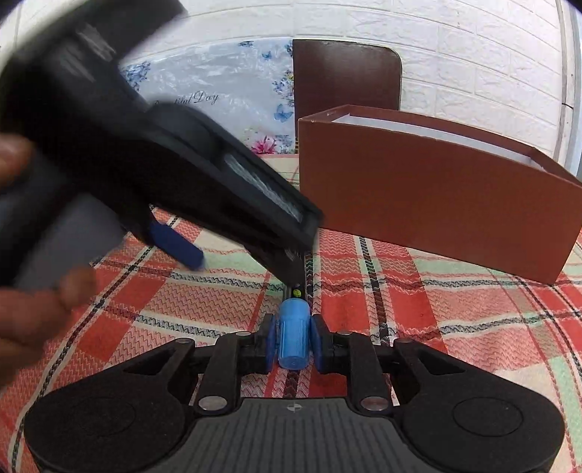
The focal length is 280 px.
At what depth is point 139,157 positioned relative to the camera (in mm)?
71

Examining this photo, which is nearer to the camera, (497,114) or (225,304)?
(225,304)

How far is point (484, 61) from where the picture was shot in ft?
1.325

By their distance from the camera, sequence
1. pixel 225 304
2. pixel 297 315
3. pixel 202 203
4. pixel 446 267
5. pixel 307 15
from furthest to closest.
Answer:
pixel 307 15
pixel 446 267
pixel 225 304
pixel 297 315
pixel 202 203

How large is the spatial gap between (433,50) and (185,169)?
0.606 meters

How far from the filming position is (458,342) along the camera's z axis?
0.133m

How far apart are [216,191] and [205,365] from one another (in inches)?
2.21

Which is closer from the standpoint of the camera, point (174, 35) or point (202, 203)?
point (202, 203)

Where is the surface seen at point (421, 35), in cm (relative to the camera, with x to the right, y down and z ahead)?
(26.5, -42.5, 40.9)

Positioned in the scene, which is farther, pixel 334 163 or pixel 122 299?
pixel 334 163

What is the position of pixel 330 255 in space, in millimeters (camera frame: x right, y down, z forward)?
(32, 15, 225)

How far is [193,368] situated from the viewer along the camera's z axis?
78 millimetres

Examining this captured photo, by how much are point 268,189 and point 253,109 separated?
18.94 inches

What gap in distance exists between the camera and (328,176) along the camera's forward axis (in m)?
0.234

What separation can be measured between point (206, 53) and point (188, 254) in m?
0.480

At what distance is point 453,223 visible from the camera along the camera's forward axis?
201 millimetres

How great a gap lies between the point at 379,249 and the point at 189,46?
1.860 feet

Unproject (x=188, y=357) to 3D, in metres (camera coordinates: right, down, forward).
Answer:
(-0.033, 0.038, 0.076)

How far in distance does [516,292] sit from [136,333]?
28.9cm

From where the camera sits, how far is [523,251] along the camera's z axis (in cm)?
17.8

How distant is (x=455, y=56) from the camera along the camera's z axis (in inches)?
16.38

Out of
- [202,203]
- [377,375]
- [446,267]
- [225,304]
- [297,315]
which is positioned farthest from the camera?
[446,267]

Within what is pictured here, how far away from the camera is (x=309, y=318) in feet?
0.401
